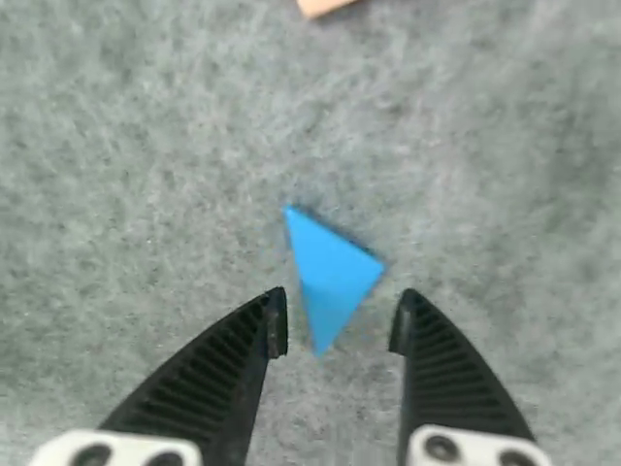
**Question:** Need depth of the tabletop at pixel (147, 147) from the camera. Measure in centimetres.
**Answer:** 12.0

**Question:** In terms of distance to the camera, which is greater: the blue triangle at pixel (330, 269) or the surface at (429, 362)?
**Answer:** blue triangle at pixel (330, 269)

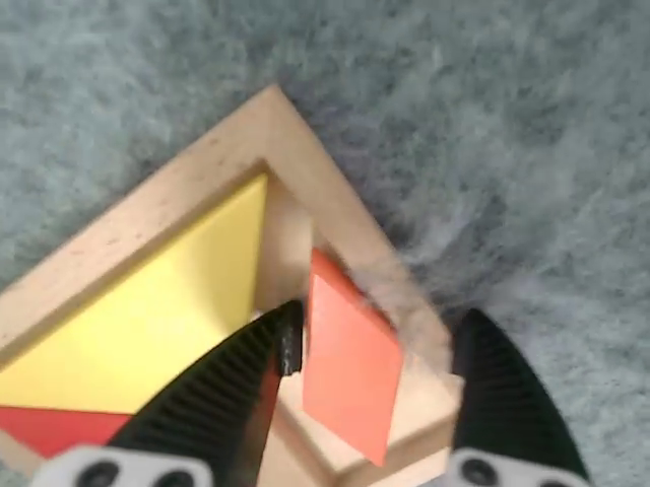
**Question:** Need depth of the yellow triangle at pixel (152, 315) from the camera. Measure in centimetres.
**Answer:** 10.9

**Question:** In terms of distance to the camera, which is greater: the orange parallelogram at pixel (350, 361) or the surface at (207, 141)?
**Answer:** orange parallelogram at pixel (350, 361)

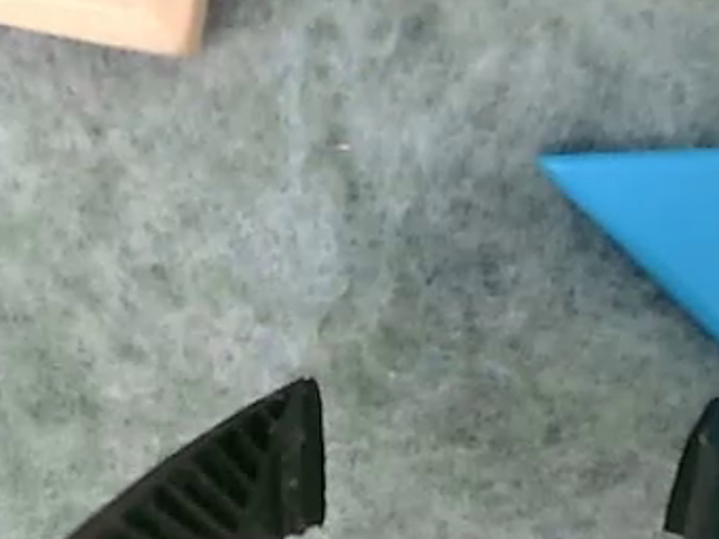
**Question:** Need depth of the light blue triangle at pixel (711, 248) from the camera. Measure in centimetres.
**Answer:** 12.2

